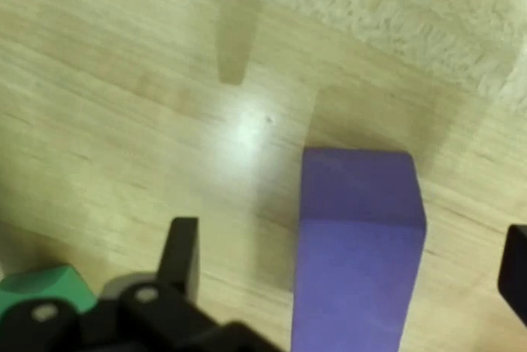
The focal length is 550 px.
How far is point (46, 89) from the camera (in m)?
0.193
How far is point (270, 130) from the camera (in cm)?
19.4
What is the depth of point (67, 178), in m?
0.217
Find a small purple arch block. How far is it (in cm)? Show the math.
Location: (362, 209)
Edge pixels: (296, 258), (418, 267)
Span in pixels = sqrt((418 - 296)^2 + (267 - 258)^2) = 122 px
True span: about 3.6 cm
Depth = focal length * true span / span in pixels = 550 * 3.6 / 122 = 16.2 cm
